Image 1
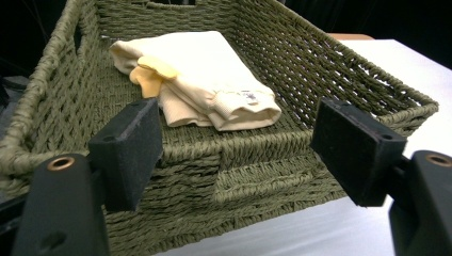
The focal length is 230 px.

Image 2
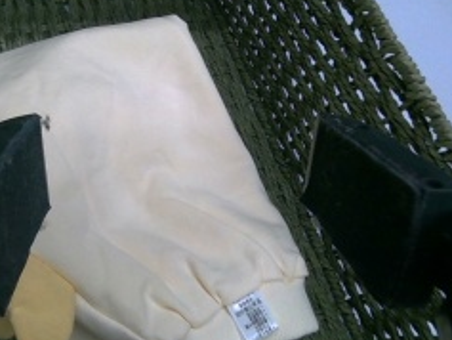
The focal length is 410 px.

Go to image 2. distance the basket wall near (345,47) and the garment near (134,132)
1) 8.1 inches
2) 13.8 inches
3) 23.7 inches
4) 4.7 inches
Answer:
4
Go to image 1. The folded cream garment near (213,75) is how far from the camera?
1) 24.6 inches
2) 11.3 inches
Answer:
2
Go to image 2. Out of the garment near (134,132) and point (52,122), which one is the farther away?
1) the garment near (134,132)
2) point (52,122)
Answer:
1
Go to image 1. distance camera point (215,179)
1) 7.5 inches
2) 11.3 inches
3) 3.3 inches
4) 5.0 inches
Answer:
4
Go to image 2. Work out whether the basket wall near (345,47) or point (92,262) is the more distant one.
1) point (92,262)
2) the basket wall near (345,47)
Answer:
2
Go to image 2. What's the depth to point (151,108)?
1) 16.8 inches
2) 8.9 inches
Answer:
2
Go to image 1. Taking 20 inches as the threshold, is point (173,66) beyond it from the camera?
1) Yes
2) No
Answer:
2
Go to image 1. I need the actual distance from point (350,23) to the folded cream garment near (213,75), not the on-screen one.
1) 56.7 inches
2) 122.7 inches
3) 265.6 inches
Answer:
1
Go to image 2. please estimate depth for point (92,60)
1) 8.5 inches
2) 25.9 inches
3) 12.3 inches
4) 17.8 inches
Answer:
1
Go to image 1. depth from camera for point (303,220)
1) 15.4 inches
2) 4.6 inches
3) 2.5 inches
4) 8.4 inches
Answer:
4
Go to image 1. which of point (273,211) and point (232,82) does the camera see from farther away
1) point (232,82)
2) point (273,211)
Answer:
1
